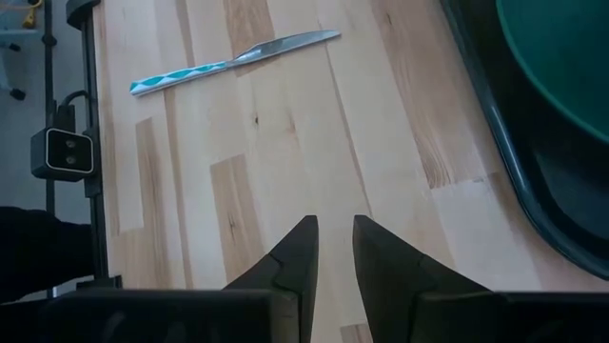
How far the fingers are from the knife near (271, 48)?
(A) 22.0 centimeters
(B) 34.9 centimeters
A
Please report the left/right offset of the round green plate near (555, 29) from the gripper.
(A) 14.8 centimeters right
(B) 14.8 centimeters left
A
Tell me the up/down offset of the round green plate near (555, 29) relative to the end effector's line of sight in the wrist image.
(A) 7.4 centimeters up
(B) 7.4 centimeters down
A
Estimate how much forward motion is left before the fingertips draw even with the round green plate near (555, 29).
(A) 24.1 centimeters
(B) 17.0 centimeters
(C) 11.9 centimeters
C
